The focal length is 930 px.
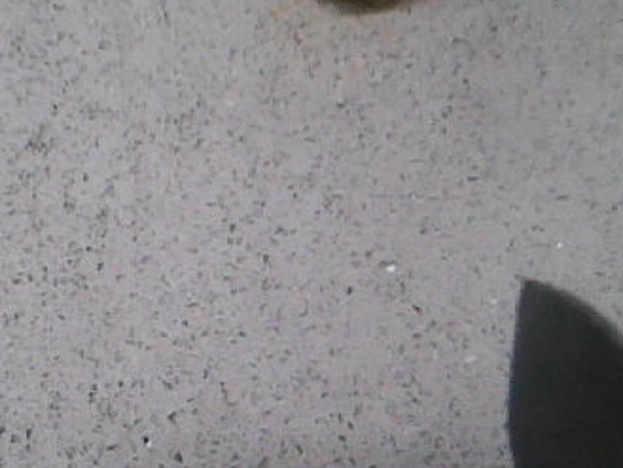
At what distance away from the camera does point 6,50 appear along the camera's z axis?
0.319m

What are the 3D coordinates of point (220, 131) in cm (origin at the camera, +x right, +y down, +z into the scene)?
(-3.0, -3.4, 31.2)

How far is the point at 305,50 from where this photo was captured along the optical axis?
332 mm

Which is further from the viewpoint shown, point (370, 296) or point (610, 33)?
point (610, 33)

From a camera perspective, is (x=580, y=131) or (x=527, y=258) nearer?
(x=527, y=258)

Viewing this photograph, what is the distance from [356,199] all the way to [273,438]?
0.081 metres

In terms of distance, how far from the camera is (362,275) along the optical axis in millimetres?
293

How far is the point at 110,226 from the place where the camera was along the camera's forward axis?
0.957 ft

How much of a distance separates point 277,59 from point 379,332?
0.345 feet

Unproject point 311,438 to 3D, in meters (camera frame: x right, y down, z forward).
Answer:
(-0.001, 0.056, 0.269)

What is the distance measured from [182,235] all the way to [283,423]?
6.5cm

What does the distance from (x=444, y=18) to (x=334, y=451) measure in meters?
0.164

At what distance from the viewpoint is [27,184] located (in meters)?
0.296

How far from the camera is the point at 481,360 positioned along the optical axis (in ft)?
0.935

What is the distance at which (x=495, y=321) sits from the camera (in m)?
0.291

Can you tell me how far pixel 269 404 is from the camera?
10.72 inches

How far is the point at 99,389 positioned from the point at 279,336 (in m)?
0.055

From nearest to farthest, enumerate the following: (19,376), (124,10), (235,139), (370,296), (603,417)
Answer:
1. (603,417)
2. (19,376)
3. (370,296)
4. (235,139)
5. (124,10)

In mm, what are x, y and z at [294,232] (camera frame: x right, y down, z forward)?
(-5, -1, 298)

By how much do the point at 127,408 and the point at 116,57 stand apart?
0.125m

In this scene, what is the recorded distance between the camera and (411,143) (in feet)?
1.041

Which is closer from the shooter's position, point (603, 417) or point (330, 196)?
point (603, 417)

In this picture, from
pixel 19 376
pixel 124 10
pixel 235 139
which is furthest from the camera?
pixel 124 10
